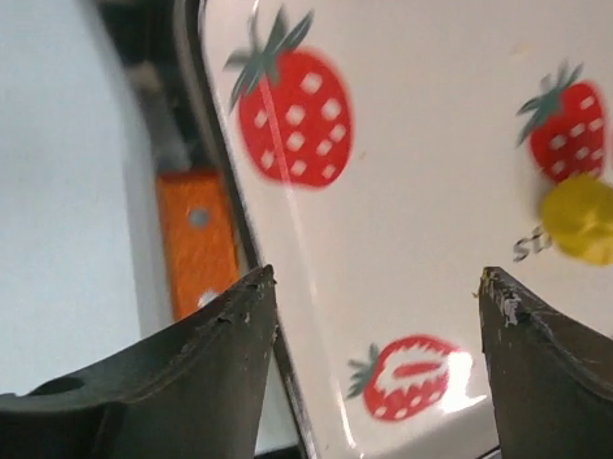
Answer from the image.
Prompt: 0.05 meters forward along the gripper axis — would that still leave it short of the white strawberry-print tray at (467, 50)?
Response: yes

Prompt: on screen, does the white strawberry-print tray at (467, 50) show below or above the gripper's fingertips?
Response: above

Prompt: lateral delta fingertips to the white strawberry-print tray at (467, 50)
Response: right 0.036 meters

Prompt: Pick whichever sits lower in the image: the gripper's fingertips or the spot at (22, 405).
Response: the spot at (22, 405)

